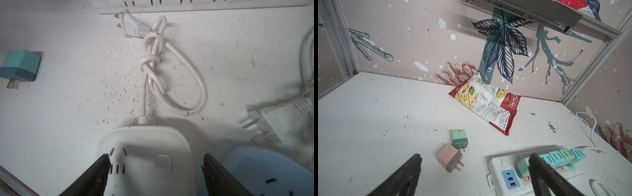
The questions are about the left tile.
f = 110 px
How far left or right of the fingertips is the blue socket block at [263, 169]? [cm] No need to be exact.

right 8 cm

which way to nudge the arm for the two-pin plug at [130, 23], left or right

left

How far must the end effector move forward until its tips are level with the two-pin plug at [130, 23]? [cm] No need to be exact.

10 cm

